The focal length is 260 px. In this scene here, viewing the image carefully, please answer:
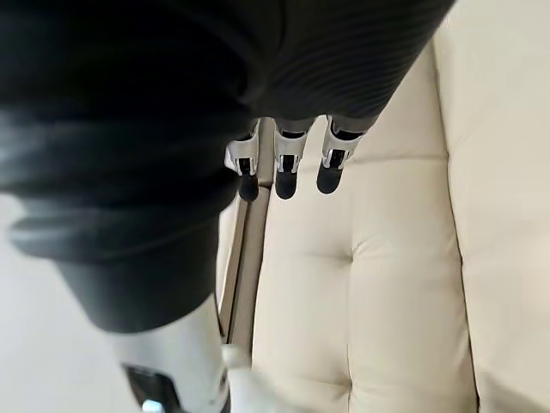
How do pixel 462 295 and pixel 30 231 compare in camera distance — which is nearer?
pixel 30 231

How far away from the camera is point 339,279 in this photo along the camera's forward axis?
0.474 metres

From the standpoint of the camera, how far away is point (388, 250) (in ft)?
1.471

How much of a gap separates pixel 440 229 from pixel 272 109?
18.17 inches

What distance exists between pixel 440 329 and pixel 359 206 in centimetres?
23.4

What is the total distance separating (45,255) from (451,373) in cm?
48.1

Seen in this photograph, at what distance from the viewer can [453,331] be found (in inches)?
14.86

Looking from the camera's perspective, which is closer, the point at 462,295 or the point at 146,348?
the point at 146,348

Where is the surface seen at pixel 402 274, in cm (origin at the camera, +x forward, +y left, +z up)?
(42.6, -21.8, -9.2)

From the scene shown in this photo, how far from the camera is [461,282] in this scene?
0.395m

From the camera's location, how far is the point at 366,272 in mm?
454

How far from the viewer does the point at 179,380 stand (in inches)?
2.63

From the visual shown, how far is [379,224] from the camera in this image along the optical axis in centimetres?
47.1

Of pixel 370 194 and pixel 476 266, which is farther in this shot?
pixel 370 194

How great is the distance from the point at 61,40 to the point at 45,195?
0.026m

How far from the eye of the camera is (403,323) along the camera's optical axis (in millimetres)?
403

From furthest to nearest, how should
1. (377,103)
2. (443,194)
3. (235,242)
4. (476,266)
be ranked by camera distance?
(235,242) → (443,194) → (476,266) → (377,103)

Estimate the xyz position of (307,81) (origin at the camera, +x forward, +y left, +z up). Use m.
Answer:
(0.061, -0.009, 0.032)

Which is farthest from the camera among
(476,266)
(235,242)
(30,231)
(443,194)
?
(235,242)

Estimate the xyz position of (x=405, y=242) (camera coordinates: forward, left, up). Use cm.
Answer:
(44.3, -23.1, -4.1)

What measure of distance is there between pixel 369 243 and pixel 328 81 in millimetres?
445

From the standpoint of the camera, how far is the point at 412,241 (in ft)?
1.439

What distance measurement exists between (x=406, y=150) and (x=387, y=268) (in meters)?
0.232
